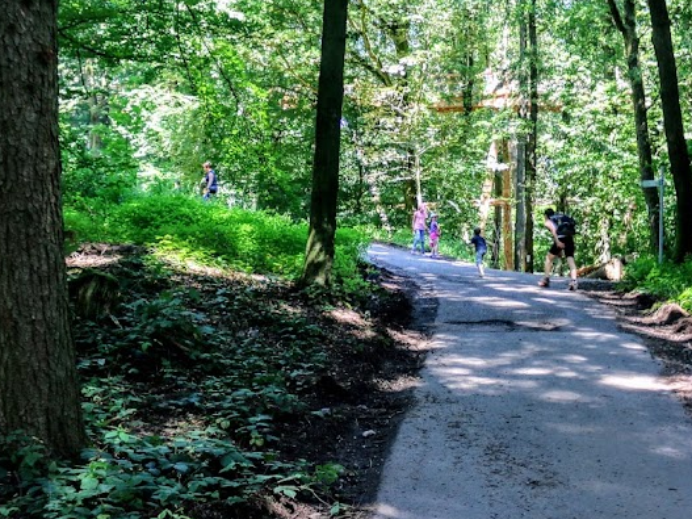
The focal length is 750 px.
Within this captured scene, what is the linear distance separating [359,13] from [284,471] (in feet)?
78.6

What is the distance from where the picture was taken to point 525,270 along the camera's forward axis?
2916 cm

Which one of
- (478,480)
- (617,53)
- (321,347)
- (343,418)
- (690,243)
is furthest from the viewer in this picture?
(617,53)

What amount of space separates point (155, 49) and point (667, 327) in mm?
8780

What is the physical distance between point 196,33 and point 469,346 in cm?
586

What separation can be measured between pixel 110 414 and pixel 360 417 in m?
2.51

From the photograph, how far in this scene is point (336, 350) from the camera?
9.15 metres

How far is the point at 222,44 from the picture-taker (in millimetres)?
11041

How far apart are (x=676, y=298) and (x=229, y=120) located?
8.15 meters

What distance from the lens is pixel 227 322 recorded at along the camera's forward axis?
29.9 ft

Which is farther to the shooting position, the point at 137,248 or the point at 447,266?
the point at 447,266

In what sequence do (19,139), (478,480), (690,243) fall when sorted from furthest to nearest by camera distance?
(690,243), (478,480), (19,139)

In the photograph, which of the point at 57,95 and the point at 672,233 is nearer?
the point at 57,95

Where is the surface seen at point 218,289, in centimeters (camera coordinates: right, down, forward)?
(-179, 42, 1061)

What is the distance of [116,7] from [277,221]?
7730mm

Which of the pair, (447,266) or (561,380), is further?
(447,266)

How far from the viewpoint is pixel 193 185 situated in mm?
30282

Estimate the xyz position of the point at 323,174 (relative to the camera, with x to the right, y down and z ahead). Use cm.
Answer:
(-34, -133, 1167)

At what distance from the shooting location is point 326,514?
17.2 ft

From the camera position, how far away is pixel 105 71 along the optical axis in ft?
38.1

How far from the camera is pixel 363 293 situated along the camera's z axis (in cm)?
1272

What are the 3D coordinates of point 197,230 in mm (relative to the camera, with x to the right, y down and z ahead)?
(-2816, -553, 14303)

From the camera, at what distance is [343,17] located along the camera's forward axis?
38.5ft
